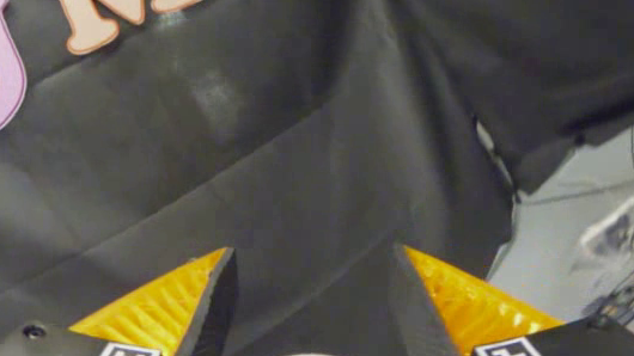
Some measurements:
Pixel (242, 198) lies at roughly 76.4 centimeters from the camera.
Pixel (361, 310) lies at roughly 83.7 centimeters from the camera.
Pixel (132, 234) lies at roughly 66.1 centimeters from the camera.
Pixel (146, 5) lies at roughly 68.4 centimeters from the camera.
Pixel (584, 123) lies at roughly 91.5 centimeters from the camera.
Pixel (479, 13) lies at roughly 87.8 centimeters from the camera.
